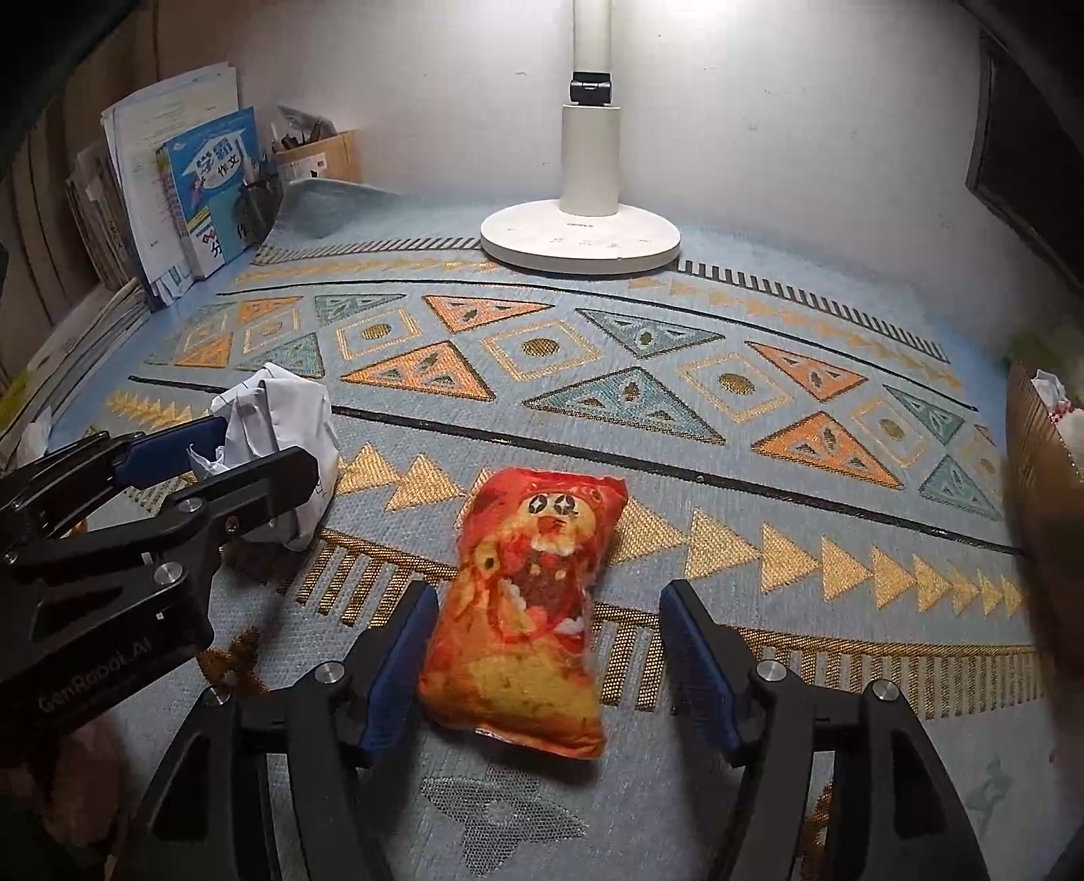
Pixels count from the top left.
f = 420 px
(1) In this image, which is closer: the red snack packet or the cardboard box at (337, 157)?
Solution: red snack packet
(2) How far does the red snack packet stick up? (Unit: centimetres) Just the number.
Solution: 2.6
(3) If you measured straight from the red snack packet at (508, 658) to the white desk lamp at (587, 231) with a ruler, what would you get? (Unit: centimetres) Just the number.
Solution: 28.9
